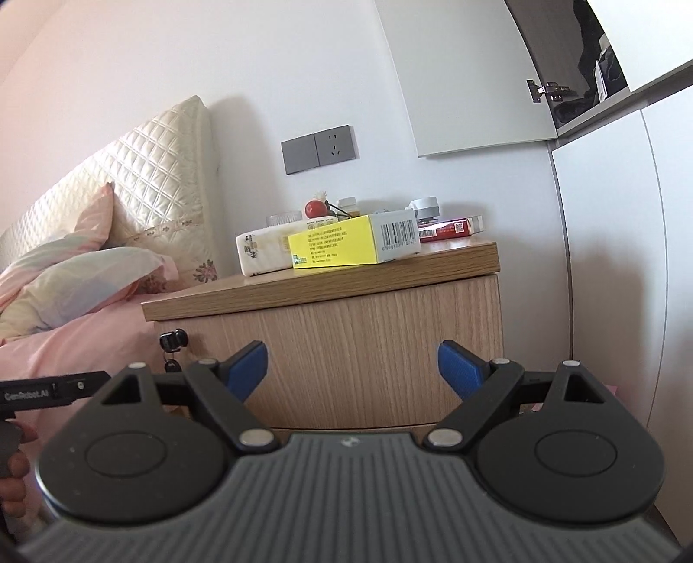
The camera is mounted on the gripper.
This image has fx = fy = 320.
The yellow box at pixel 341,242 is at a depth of 28.5 centimetres.
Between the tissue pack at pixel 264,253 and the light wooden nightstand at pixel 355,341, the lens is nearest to the light wooden nightstand.
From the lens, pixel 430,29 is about 60.8 centimetres away.
